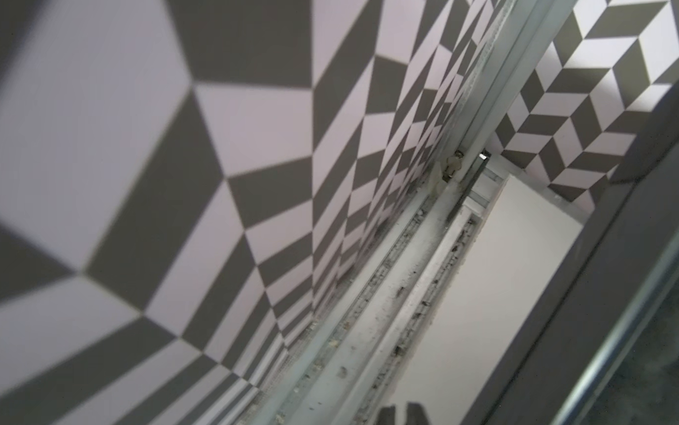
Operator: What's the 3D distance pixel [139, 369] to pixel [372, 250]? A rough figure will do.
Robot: approx 18 cm
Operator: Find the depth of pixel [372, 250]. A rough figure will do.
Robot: Looks like 25 cm.
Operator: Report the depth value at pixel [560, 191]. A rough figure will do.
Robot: Depth: 27 cm.
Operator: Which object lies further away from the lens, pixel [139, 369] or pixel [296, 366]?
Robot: Pixel [296, 366] lies farther out.
